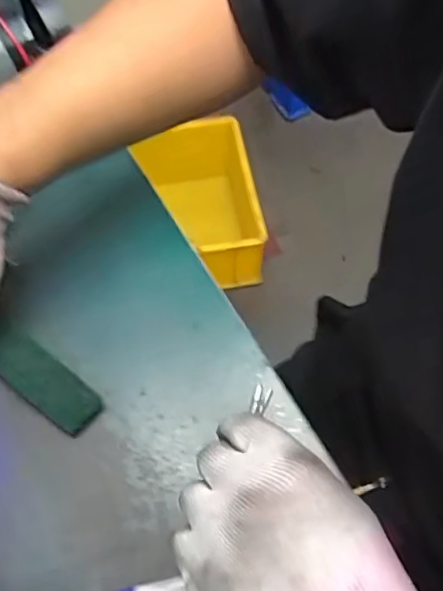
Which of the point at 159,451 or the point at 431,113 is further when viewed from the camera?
the point at 159,451

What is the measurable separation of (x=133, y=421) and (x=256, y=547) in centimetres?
20.1

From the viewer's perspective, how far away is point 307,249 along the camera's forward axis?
4.445 feet

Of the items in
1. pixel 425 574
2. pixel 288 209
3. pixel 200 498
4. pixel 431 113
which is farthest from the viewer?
pixel 288 209

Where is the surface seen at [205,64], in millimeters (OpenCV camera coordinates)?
(-8, -143, 392)

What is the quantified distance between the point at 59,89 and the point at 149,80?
0.057 metres

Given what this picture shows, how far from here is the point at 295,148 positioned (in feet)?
4.203

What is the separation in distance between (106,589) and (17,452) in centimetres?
11.8

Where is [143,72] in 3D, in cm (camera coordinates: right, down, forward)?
(-4.7, -13.1, 37.6)

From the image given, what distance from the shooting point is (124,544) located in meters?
0.346

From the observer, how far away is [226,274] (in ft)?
4.090

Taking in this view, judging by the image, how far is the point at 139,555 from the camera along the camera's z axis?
0.341 m

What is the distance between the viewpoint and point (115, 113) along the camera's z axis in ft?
1.256

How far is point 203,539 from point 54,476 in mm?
180

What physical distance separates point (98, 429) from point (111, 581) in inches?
4.36

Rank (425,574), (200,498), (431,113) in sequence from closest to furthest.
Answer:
(200,498), (431,113), (425,574)

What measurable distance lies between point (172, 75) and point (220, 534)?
0.296 metres

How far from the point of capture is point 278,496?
0.711 ft

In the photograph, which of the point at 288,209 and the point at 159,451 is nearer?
the point at 159,451

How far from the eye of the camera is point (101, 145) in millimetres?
394

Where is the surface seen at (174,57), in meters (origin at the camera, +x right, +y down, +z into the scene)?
(-0.028, -0.142, 0.381)

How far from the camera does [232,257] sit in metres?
1.192

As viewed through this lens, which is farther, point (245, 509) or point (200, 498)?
point (200, 498)
